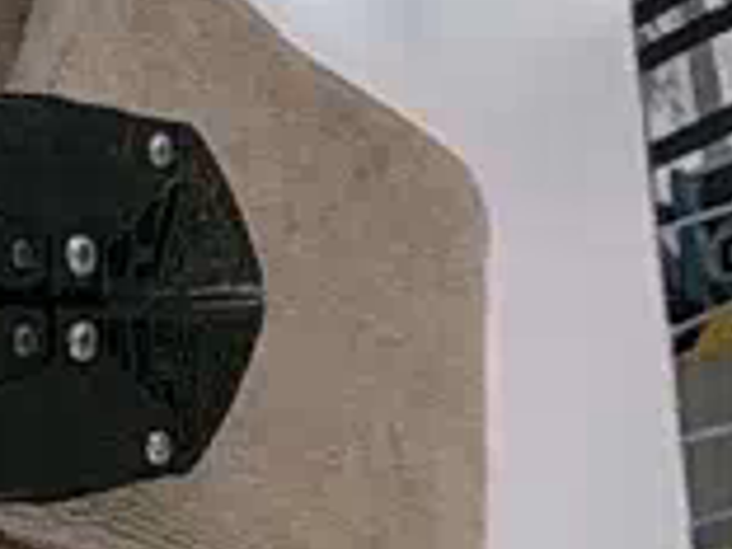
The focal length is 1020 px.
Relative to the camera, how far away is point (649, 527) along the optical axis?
460 millimetres

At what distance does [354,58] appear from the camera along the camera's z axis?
430 millimetres

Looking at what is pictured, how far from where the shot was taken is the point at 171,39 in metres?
0.30

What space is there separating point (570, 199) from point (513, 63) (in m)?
0.08

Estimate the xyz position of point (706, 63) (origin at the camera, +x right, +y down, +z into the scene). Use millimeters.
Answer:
(1489, -938, 4306)

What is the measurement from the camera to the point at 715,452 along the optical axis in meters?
2.26

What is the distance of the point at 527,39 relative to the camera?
57.0cm

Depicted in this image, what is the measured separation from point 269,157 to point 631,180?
34.6 cm

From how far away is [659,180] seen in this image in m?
2.91

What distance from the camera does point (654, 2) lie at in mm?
2105

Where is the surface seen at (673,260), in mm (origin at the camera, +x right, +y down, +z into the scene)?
(846, -40, 2720)

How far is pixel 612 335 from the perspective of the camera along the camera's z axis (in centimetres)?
50.6

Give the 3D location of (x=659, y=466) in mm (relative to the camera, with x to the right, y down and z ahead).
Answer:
(145, 96, 488)

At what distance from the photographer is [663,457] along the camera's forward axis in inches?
19.61
